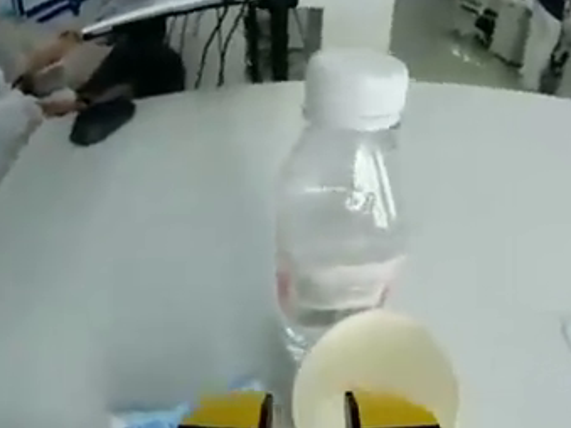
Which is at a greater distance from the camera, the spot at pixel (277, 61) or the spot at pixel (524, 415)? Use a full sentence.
Checking the spot at pixel (277, 61) against the spot at pixel (524, 415), the farther from the camera turns out to be the spot at pixel (277, 61).

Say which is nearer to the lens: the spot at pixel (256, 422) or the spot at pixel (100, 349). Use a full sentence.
Comparing how far the spot at pixel (256, 422) and the spot at pixel (100, 349) are from the camera, the nearer is the spot at pixel (256, 422).

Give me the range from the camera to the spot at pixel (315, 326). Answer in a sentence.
The distance between the camera and the spot at pixel (315, 326) comes out to 15.8 cm.

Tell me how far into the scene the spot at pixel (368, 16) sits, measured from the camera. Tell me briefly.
The depth of the spot at pixel (368, 16) is 169.6 cm.

